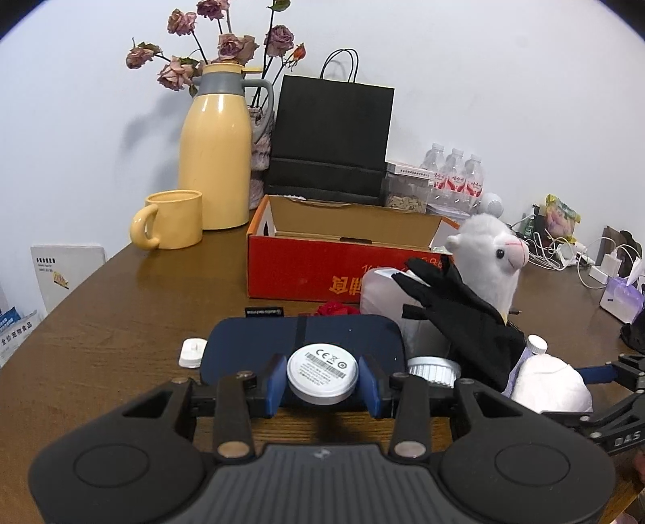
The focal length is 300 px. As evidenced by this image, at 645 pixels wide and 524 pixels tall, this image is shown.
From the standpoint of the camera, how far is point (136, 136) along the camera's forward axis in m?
0.633

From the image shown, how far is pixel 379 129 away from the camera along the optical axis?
0.582 meters

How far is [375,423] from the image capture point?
0.189 m

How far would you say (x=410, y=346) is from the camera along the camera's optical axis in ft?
0.687

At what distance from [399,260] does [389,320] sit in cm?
10.9

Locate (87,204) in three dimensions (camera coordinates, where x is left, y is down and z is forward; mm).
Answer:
(745, -274, 699)

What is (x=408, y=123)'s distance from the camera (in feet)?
2.220

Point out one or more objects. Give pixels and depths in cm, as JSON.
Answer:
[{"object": "red cardboard box", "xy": [306, 262], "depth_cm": 29.7}, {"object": "navy case", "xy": [250, 347], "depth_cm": 19.4}, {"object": "white round disc", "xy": [323, 369], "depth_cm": 14.2}]

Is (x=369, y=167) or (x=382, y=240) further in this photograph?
(x=369, y=167)

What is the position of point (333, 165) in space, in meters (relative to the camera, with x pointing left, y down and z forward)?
(-0.025, -0.278, 0.622)

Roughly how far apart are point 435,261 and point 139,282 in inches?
13.68

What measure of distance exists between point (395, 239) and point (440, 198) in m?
0.302

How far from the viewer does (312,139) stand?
0.597 meters

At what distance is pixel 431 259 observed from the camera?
1.013 ft

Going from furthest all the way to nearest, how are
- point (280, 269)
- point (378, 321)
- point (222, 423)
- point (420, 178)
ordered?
point (420, 178) > point (280, 269) > point (378, 321) > point (222, 423)

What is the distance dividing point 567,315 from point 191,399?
0.542 metres

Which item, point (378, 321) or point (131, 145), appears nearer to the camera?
point (378, 321)

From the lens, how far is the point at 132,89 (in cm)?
56.6
